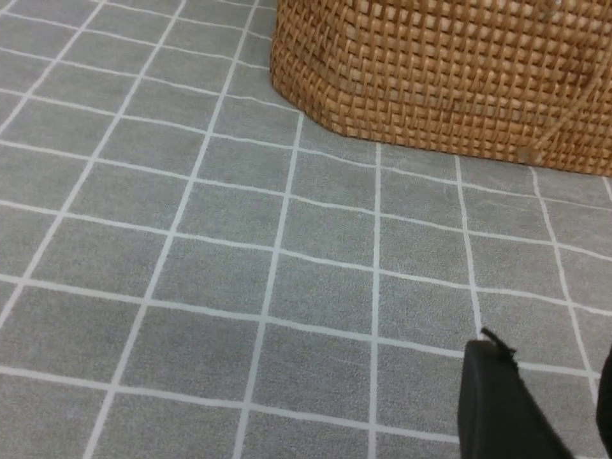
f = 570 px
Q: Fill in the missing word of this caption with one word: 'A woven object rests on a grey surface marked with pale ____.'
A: Lines
Q: Measure the basket @ 493,83 to the point at 299,233, straight line.
A: About 14 centimeters.
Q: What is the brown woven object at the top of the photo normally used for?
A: Holding or carrying things
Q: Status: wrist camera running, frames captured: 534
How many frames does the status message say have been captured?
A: The status message says 534 frames have been captured.
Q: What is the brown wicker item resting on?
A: It is resting on a grey surface with a grid of pale lines.
